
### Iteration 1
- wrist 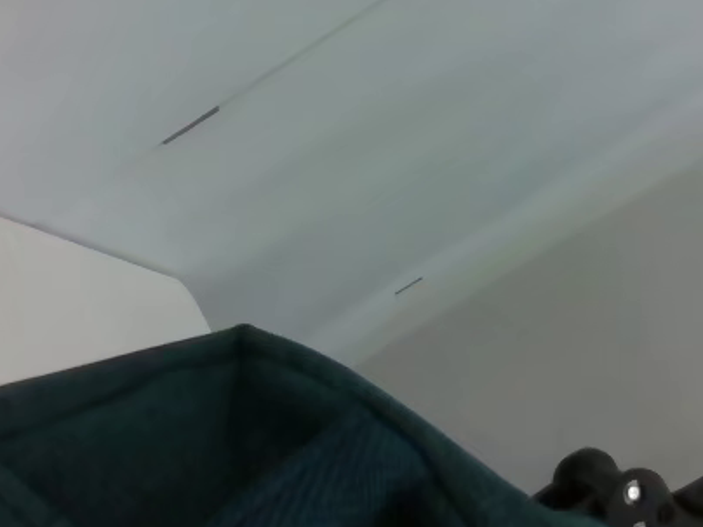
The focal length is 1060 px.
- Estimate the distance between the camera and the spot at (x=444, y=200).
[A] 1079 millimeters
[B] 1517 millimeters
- [A]

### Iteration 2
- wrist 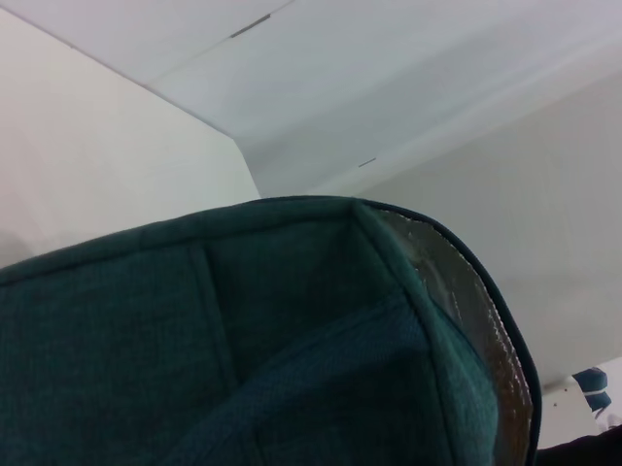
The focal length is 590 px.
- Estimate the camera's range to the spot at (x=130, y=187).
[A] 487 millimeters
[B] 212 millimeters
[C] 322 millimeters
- [A]
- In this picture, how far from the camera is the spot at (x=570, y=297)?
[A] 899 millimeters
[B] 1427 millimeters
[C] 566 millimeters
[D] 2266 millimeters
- [B]

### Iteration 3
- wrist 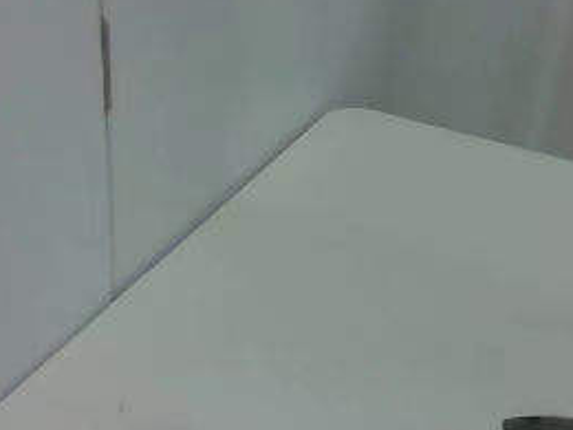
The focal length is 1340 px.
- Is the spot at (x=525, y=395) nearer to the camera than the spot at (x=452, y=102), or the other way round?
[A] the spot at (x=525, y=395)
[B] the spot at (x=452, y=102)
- [A]
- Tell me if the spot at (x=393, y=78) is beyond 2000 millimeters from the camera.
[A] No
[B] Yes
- [A]
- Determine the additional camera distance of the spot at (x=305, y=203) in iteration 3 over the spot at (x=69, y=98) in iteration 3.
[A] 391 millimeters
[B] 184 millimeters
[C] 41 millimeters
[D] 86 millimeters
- [B]
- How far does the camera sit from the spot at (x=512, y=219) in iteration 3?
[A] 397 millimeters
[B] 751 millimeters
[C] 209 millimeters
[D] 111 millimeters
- [B]
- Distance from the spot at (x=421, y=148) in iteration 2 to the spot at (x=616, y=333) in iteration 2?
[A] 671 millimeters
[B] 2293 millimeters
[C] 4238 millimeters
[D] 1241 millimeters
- [A]
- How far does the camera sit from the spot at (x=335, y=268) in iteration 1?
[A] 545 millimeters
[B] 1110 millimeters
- [B]
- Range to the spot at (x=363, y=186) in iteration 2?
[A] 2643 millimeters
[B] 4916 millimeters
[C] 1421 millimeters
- [C]
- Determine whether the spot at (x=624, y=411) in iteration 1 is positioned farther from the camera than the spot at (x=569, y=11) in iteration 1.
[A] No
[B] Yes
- [B]
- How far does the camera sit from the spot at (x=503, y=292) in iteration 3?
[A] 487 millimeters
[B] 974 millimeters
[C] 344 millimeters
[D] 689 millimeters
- [D]
